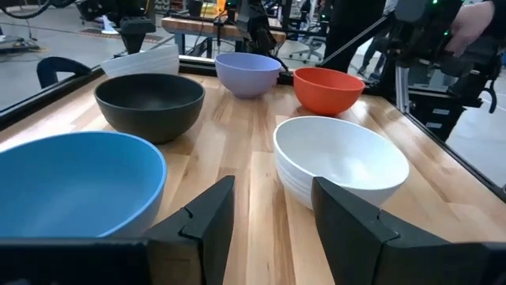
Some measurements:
If I want the fingers aimed exactly at the lavender bowl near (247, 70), how do I shift them without going forward? Round it.
Translate 3 centimetres to the left and 2 centimetres up.
Would the gripper still be short of the lavender bowl after advancing 20 centimetres in the direction it points? (Y/N)
Y
